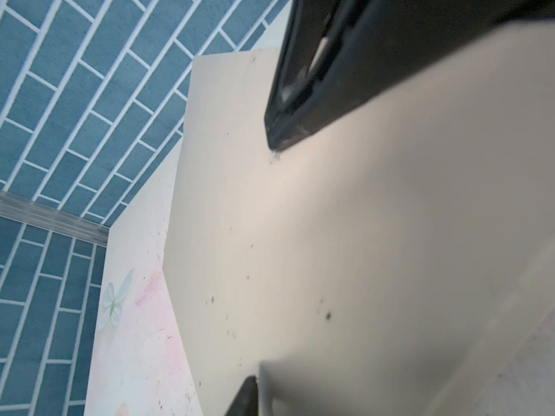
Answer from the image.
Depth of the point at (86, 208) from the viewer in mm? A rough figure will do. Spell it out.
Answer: six hundred three millimetres
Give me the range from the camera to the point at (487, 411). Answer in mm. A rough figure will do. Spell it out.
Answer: one hundred seven millimetres
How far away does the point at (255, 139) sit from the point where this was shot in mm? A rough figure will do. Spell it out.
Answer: one hundred thirty millimetres
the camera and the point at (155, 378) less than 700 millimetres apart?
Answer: yep
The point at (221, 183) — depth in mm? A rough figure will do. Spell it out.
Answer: one hundred sixty millimetres
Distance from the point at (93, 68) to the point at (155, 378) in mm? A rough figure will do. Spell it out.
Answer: four hundred forty-seven millimetres
